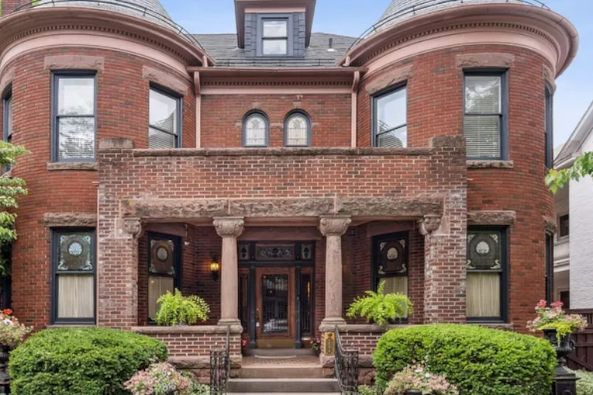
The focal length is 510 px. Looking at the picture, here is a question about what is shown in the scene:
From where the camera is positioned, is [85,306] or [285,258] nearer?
[85,306]

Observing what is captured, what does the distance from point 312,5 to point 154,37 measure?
516 centimetres

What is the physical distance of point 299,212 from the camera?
394 inches

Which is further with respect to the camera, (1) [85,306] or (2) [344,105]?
(2) [344,105]

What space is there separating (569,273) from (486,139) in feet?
32.3

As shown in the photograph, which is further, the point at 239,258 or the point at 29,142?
the point at 239,258

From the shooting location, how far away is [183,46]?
39.4 ft

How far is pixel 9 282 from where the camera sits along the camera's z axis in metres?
10.7

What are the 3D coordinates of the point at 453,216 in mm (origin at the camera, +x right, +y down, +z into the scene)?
(2958, 388, 10260)

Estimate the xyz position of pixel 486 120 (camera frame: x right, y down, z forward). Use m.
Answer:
(4.07, -1.65, 11.82)

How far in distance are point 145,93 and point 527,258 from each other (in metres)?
9.10

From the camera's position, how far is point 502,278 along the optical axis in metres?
11.4

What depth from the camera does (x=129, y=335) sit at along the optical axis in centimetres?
822

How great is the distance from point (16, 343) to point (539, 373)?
8248 millimetres

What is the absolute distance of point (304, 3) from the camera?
14.6 m

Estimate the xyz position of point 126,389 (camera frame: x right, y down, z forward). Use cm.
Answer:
(-250, 283, 711)

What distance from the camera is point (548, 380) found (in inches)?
312

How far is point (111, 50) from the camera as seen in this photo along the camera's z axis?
11002mm

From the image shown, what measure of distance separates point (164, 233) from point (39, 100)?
4075 mm

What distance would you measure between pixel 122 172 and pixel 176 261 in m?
3.13

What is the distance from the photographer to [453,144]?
34.3 feet
